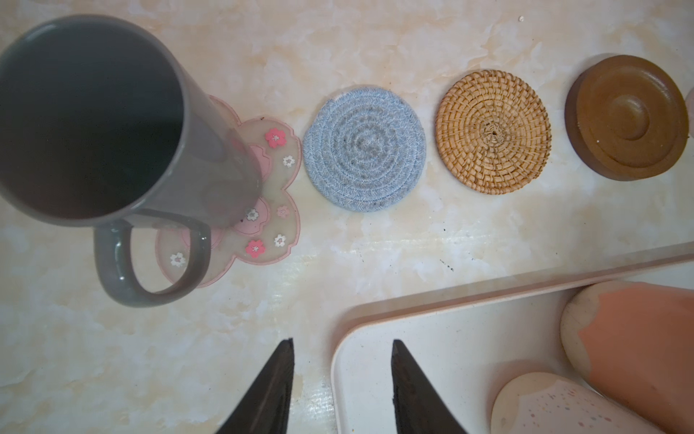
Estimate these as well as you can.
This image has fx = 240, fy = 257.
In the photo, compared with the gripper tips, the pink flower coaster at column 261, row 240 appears higher.
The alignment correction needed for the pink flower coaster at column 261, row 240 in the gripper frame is 70mm left and 25mm down.
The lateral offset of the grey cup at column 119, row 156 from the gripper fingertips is 139mm left.
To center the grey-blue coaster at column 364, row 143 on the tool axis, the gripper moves 19mm right and 43mm up.
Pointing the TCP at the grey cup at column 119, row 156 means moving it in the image up.
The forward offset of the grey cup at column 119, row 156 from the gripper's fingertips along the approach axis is 87mm.
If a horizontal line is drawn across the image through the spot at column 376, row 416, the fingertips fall above it.
